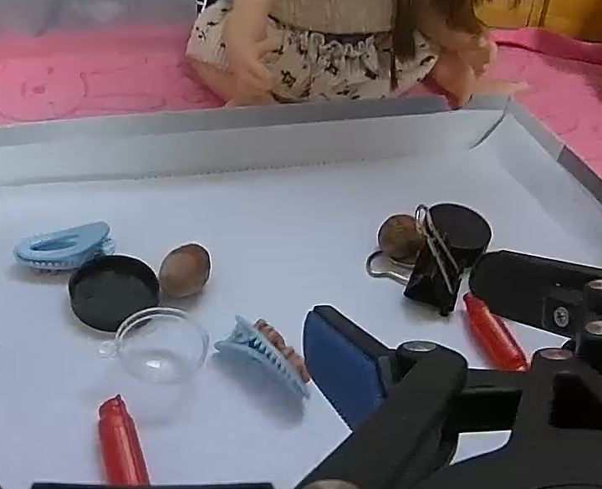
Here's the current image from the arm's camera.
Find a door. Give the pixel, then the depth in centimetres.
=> This photo doesn't show any door.
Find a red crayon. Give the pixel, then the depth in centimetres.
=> x=124, y=440, 17.4 cm
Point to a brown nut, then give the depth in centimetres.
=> x=185, y=271, 22.5 cm
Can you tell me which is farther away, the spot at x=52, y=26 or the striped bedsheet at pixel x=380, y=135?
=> I don't see the striped bedsheet anywhere in the frame.
